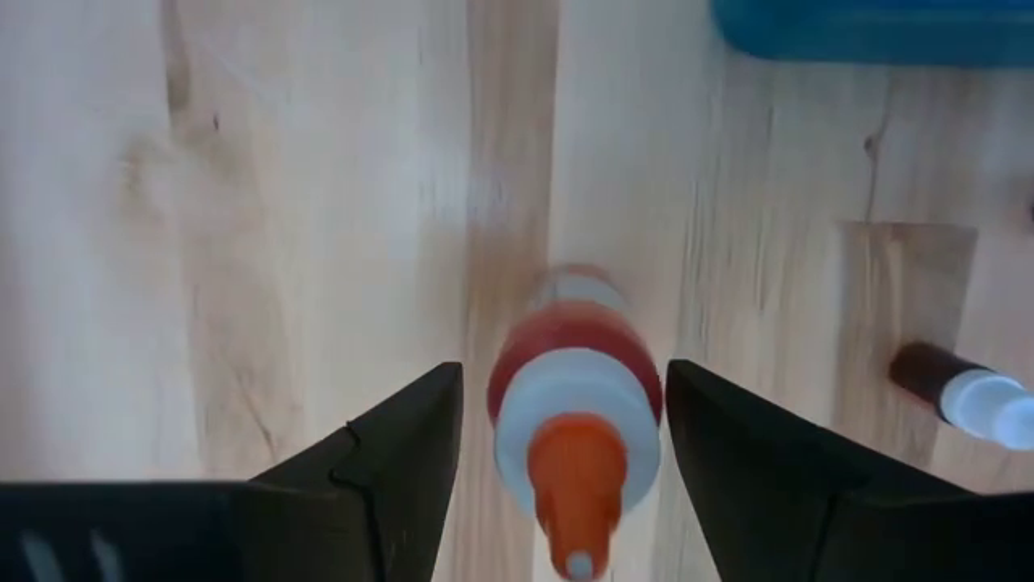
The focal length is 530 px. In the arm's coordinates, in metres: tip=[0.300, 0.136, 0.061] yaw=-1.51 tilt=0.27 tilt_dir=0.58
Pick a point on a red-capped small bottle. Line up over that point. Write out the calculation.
Red-capped small bottle: pixel (575, 398)
Where the gripper would land: (569, 387)
Offset right in the picture: about 0.002 m
Offset up in the picture: about 0.006 m, ignoring height (the point only appears below the landing spot because of the viewpoint)
Picture right, in the arm's axes = (cos(yaw), sin(yaw)) = (cos(-1.51), sin(-1.51)) = (0.061, -0.998)
Picture up, in the arm's axes = (-sin(yaw), cos(yaw)) = (0.998, 0.061)
Move = offset right * picture right + offset up * picture up = 0.002 * (0.061, -0.998) + 0.006 * (0.998, 0.061) = (0.006, -0.002) m
Goal = tip + move = (0.300, 0.136) + (0.006, -0.002) = (0.306, 0.134) m
Distance to move = sqrt(0.006^2 + (-0.002)^2) = 0.006 m
Lined up to begin with (within 0.02 m)? 0.006 < 0.02, so yes
